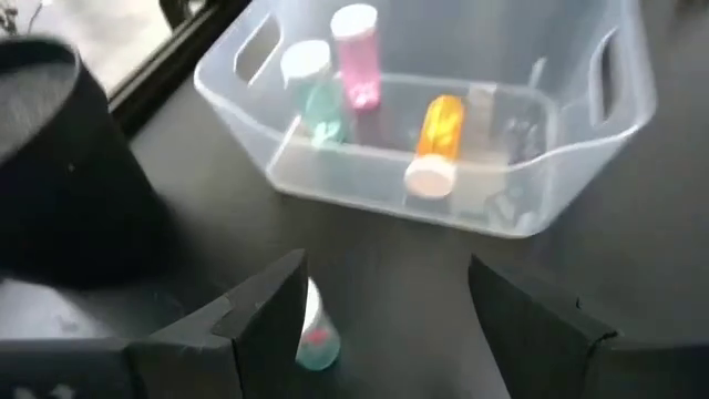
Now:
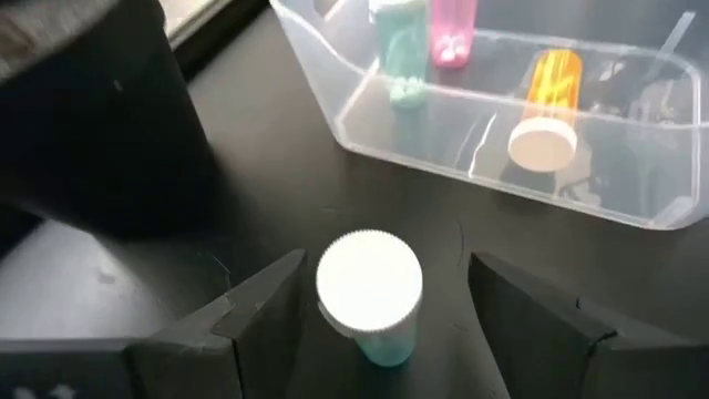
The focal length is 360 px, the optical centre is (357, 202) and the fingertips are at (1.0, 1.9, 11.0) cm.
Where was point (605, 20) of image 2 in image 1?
[481, 65]
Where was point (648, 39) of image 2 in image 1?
[515, 77]
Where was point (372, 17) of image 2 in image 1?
[286, 85]
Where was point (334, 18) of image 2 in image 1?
[255, 85]
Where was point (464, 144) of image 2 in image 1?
[374, 181]
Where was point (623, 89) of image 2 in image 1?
[499, 120]
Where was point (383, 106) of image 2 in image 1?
[307, 152]
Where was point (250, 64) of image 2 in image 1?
[190, 117]
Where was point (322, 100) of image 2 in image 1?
[253, 153]
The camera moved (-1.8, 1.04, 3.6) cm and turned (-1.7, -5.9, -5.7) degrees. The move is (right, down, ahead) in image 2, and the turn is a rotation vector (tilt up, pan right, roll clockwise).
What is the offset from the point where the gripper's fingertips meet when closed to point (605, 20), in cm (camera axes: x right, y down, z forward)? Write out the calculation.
In image 1: (481, 65)
Lens distortion: small
With the camera's turn undone = (481, 65) rotated by (1.7, 5.9, 5.7) degrees = (540, 62)
Parallax in x = 540 - 605 = -65 px
Pixels from centre = 540 - 357 = 183 px
Depth = (focal length × move right - pixels from centre × move ahead) / parallax = (360 × (-1.8) - 183 × 3.6) / (-65) = (-648 - 658.8) / (-65) = -1306.8 / (-65) = 20.1 cm
Right of the camera ≈ 14.0 cm
Down from the camera ≈ -10.3 cm
Offset = (right, down, depth) - fingertips = (14.0, -10.3, 20.1) - (1.0, 1.9, 11.0) = (13.0, -12.2, 9.1) cm
Between the fingers? no
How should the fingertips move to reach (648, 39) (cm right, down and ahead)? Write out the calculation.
In image 1: (515, 77)
Lens distortion: small
With the camera's turn undone = (515, 77) rotated by (1.7, 5.9, 5.7) degrees = (577, 77)
Parallax in x = 577 - 648 = -71 px
Pixels from centre = 577 - 357 = 220 px
Depth = (focal length × move right - pixels from centre × move ahead) / parallax = (360 × (-1.8) - 220 × 3.6) / (-71) = (-648 - 792) / (-71) = -1440 / (-71) = 20.3 cm
Right of the camera ≈ 16.6 cm
Down from the camera ≈ -9.3 cm
Offset = (right, down, depth) - fingertips = (16.6, -9.3, 20.3) - (1.0, 1.9, 11.0) = (15.6, -11.2, 9.3) cm
Between the fingers? no
